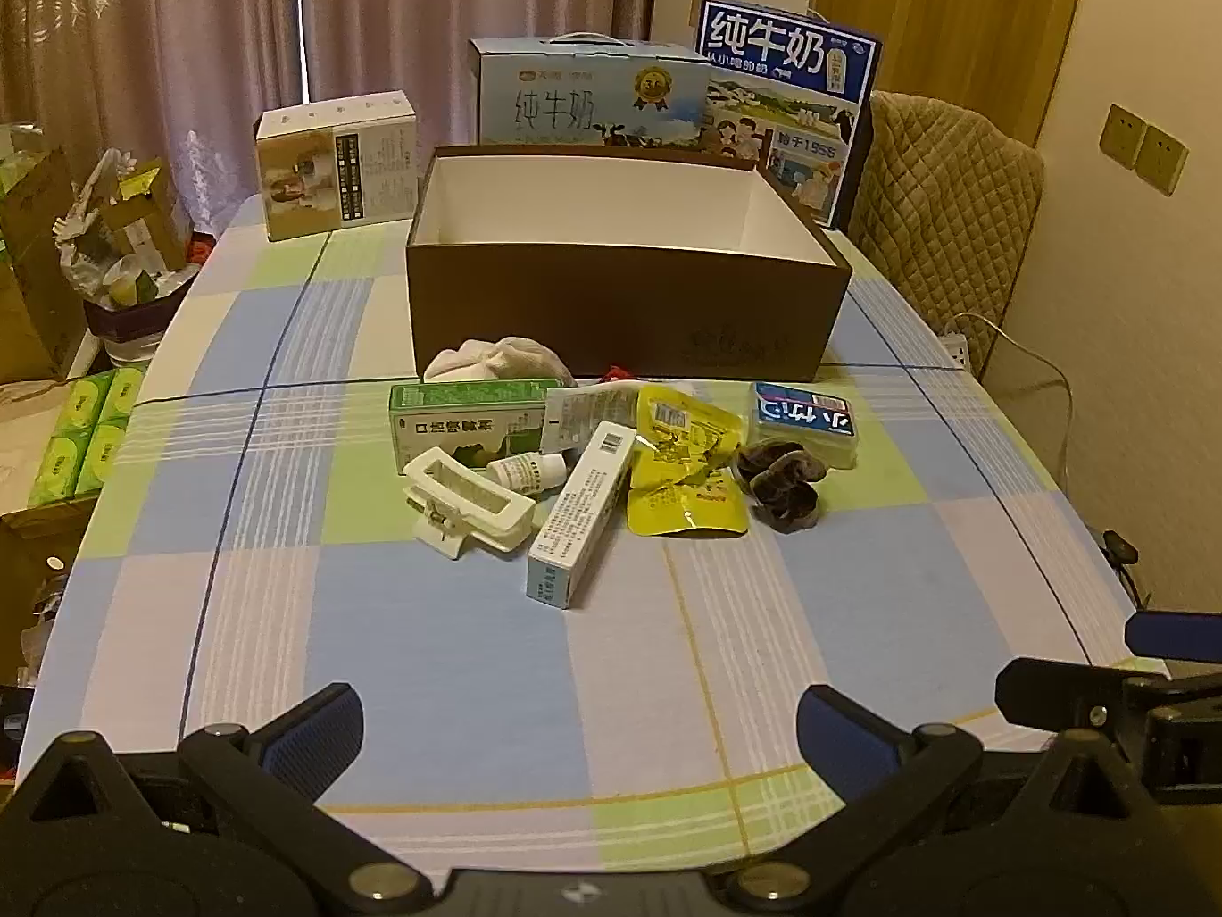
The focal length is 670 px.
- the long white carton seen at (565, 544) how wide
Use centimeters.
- 3.1 cm.
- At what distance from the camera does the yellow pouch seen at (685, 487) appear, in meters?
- 0.434 m.
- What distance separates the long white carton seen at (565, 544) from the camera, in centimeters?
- 36.4 cm.
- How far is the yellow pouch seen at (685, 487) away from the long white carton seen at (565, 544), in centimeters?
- 10.9 cm.
